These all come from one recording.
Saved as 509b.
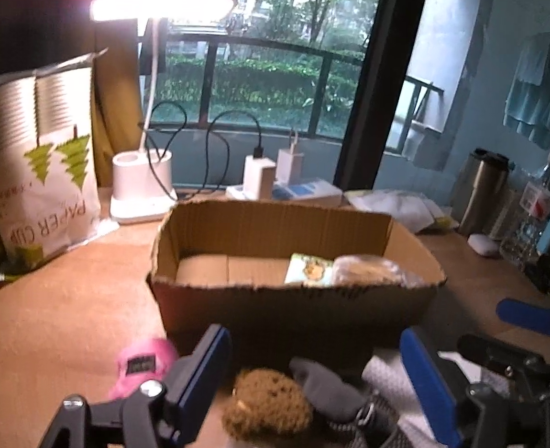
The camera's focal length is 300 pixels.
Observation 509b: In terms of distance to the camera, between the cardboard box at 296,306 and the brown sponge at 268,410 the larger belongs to the cardboard box.
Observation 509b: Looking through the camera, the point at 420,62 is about 172.4 cm away.
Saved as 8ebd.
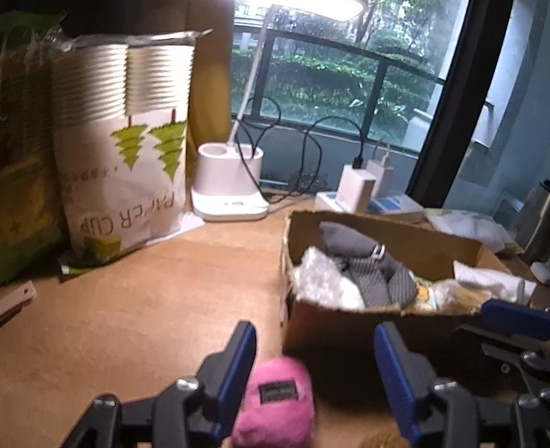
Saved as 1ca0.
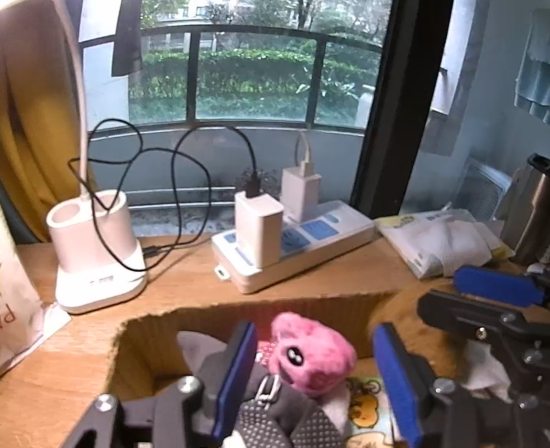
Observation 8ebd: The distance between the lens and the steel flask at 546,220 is 37.5 cm.
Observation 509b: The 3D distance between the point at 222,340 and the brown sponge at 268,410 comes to 7.4 cm.
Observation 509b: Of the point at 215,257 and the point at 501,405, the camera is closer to the point at 501,405.
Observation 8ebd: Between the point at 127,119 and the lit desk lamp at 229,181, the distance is 18.8 cm.
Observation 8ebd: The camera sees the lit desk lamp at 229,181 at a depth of 39.4 cm.
